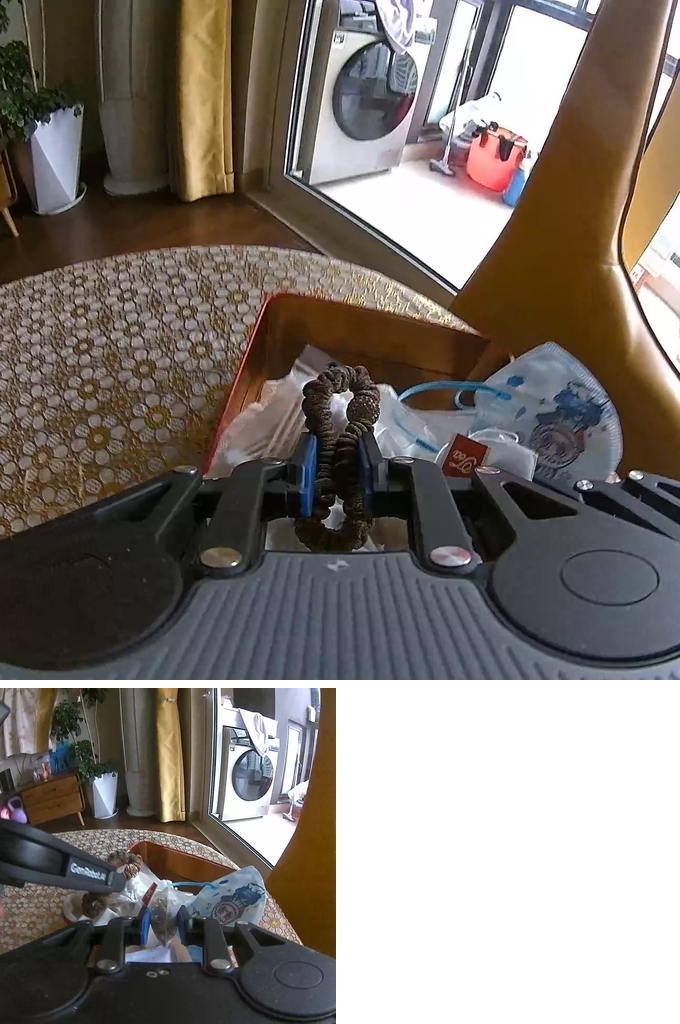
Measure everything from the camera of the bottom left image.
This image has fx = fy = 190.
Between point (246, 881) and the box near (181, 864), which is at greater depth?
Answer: The box near (181, 864)
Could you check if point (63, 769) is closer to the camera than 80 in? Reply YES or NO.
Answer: YES
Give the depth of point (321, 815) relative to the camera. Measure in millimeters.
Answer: 367 mm
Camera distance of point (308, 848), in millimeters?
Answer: 419 mm
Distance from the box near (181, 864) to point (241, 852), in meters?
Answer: 0.897 m
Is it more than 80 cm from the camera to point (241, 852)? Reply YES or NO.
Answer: YES
